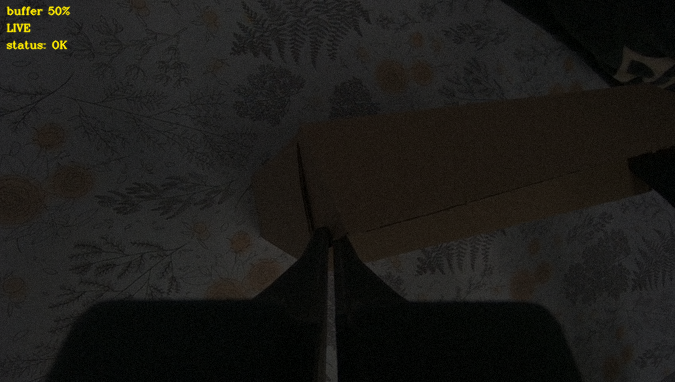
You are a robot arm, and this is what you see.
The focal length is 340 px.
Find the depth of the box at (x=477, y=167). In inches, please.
6.7 inches
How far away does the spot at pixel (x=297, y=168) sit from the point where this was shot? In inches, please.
6.8 inches
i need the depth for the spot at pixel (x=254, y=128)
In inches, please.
12.9 inches
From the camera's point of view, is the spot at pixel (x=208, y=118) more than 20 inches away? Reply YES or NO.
NO
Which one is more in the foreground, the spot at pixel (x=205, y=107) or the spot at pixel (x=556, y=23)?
the spot at pixel (x=205, y=107)
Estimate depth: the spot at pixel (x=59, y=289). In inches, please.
10.7 inches
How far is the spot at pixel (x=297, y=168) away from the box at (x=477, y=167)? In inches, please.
3.6 inches
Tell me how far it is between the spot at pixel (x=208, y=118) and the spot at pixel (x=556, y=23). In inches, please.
18.6 inches
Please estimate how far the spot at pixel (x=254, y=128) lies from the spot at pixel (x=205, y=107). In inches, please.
1.8 inches
